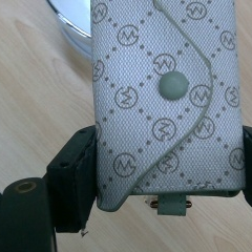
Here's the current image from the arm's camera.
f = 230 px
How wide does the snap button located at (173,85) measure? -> About 1.1 centimeters
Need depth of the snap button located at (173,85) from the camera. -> About 8.1 centimeters
